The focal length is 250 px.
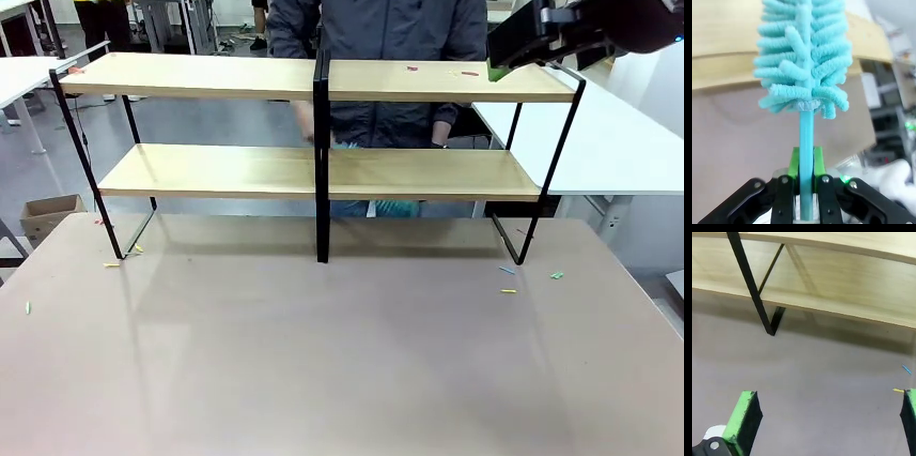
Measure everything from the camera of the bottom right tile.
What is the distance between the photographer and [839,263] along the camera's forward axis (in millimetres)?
559

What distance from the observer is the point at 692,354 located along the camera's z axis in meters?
0.667

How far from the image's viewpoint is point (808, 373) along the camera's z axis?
61.5cm

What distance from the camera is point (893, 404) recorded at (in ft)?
1.834

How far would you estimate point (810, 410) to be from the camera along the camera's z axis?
0.575m

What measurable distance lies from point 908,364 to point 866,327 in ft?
0.493

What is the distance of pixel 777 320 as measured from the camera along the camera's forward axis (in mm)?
689

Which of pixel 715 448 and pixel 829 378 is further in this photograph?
pixel 829 378

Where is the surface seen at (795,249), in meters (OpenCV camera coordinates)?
(-0.024, -0.233, 0.592)

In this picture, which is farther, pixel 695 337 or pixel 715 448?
pixel 695 337

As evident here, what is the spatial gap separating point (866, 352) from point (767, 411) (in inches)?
11.22

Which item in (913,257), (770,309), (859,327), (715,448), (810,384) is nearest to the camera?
(715,448)

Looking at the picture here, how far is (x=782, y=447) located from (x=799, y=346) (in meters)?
0.259

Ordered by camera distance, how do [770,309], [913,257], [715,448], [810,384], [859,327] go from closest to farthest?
1. [715,448]
2. [913,257]
3. [810,384]
4. [859,327]
5. [770,309]

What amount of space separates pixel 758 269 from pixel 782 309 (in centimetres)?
16.4

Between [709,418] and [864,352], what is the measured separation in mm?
431

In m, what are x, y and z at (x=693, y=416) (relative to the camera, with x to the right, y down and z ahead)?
(-0.287, 0.188, 0.589)

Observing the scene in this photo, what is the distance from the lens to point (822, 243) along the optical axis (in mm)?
345

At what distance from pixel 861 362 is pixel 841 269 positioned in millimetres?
236

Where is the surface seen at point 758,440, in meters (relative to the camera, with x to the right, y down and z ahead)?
(-0.108, 0.226, 0.554)

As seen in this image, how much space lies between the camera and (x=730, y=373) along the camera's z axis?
24.96 inches

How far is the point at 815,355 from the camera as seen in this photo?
635 mm

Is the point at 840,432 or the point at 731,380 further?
the point at 731,380
